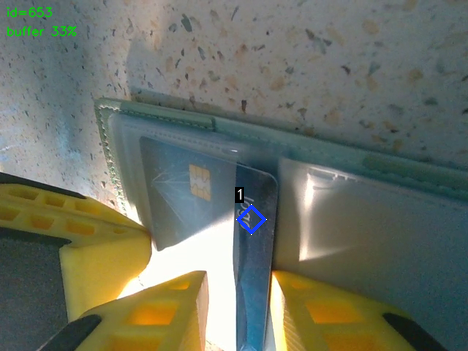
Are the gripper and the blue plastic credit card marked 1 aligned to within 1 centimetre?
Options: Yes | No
No
